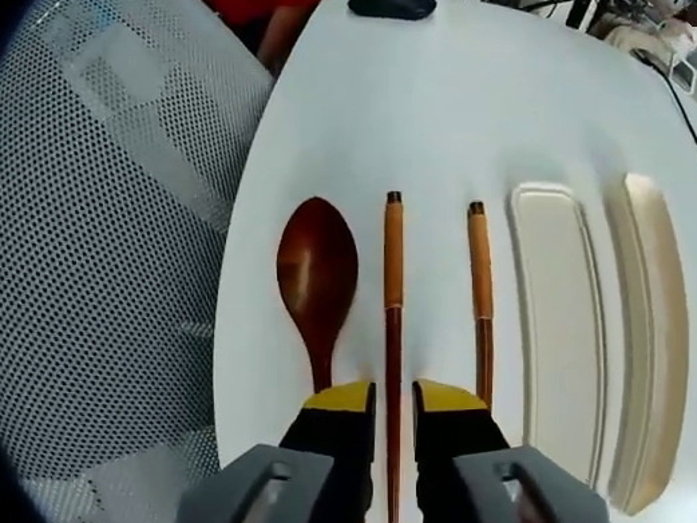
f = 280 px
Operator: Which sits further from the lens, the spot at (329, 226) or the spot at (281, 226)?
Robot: The spot at (281, 226).
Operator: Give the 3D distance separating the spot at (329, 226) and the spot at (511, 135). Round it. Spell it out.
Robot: Fourteen centimetres.
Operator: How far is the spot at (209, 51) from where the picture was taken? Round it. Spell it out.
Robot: Fourteen centimetres.
